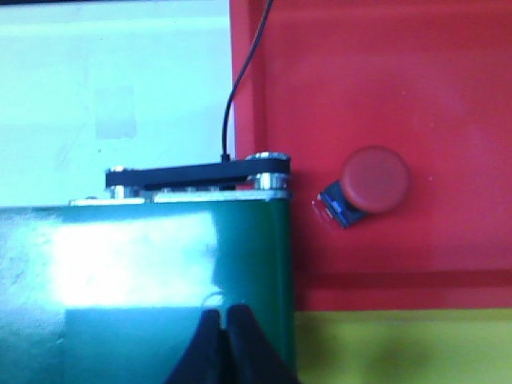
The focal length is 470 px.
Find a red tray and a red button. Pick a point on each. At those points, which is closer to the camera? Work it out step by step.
Red tray: at (424, 80), depth ≈ 34.4 cm
Red button: at (375, 178), depth ≈ 25.8 cm
Comparison: 25.8 < 34.4
Answer: red button
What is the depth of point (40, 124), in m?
0.35
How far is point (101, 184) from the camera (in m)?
0.35
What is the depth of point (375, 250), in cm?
32.9
